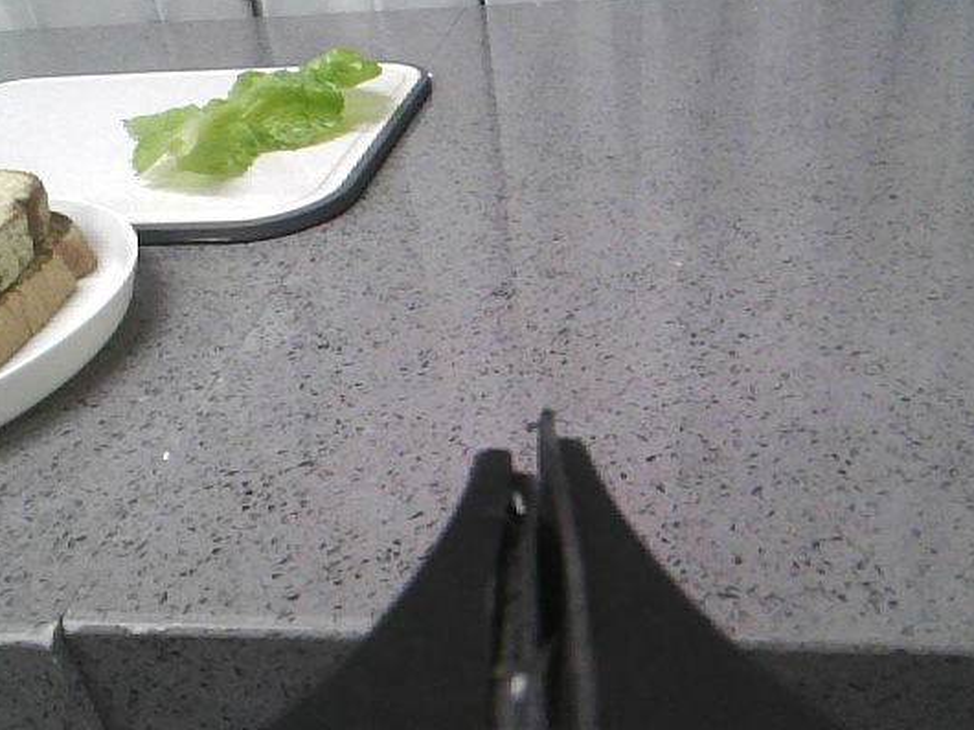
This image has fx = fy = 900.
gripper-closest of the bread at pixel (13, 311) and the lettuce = the bread
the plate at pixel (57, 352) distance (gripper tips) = 213 millimeters
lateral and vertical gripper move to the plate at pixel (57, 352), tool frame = 142 millimeters to the left, 50 millimeters down
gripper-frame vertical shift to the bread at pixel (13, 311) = 50 millimeters down
